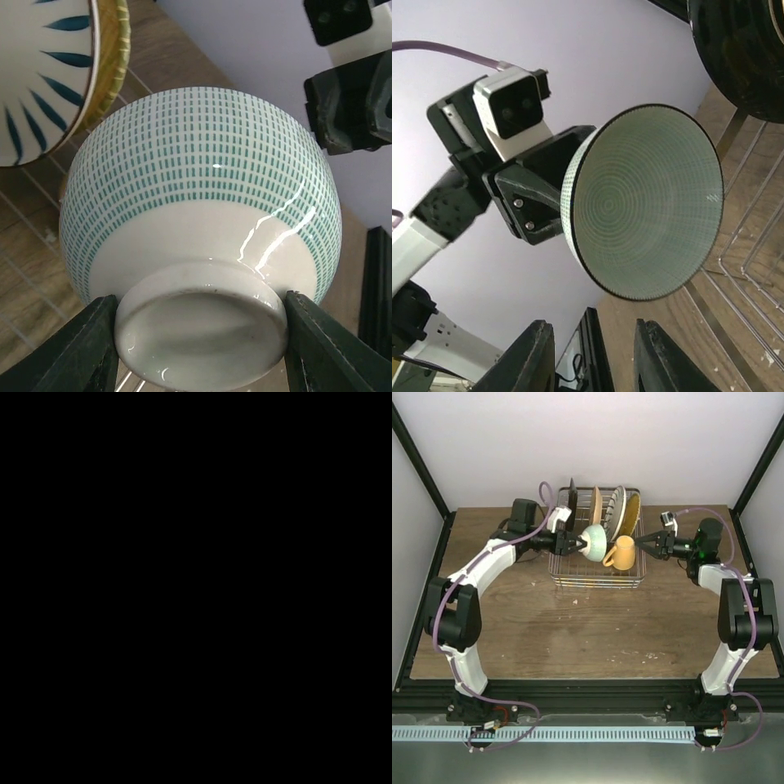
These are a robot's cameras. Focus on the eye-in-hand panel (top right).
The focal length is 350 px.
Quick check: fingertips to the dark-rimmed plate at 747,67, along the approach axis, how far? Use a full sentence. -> Ignoring sideways offset, the dark-rimmed plate at 747,67 is ahead of the fingertips along the approach axis by 0.222 m.
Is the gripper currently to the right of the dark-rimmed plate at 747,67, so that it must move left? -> nope
